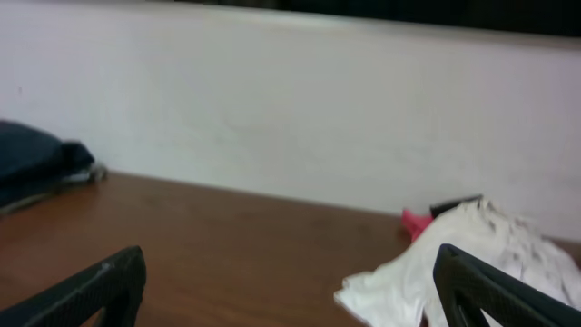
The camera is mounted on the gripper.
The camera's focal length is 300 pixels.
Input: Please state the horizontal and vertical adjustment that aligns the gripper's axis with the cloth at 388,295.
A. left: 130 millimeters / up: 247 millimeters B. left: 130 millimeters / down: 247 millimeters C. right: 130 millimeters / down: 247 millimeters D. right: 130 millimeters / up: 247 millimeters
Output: C
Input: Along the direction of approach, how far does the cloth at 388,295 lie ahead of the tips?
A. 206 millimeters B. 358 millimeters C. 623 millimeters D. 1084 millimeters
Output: A
